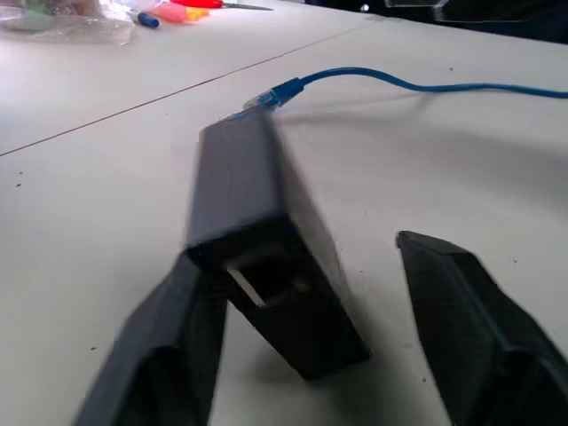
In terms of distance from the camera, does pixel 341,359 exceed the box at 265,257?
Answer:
yes
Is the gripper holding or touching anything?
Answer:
A dark, box-shaped object is between the gripper's fingers, though it isn't clear whether they are touching it.
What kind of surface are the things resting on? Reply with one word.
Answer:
Table
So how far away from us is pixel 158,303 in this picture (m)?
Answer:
0.068 m
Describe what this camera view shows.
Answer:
Two black gripper fingers reach in from the bottom of the view, with a dark, rectangular block-like object between them. Behind it, a blue cable with a clear plug lies across a white surface. Clear plastic and some colorful items, including something red, sit near the top left.
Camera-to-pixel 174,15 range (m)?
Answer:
0.411 m
